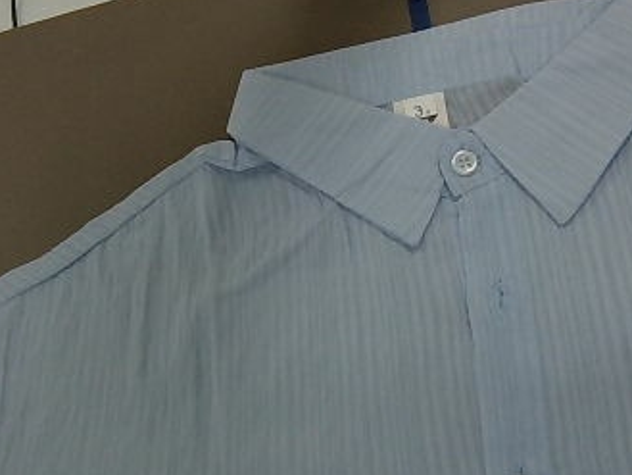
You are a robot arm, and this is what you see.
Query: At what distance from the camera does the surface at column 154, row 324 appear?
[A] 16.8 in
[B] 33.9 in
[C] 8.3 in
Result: [A] 16.8 in
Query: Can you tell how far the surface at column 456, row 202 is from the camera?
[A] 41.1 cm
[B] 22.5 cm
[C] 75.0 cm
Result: [A] 41.1 cm
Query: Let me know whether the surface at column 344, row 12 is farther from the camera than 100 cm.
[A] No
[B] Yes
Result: [A] No
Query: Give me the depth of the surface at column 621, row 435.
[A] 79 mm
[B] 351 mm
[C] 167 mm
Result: [B] 351 mm
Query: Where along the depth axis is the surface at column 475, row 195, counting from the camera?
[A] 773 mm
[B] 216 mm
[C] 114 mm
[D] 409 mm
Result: [D] 409 mm
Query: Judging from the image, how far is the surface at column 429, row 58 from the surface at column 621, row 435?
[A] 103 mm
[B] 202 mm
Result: [B] 202 mm
